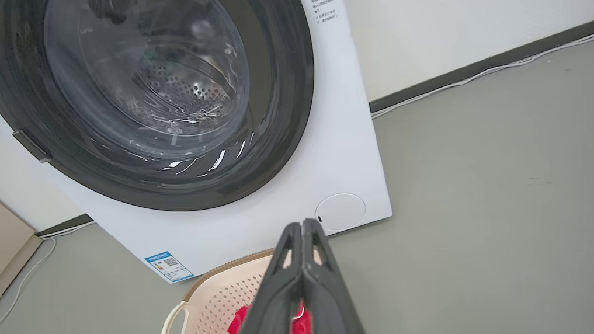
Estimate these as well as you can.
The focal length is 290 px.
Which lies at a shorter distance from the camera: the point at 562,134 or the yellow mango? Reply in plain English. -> This photo doesn't show any yellow mango.
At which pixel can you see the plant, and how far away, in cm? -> This image doesn't seem to have a plant in it.
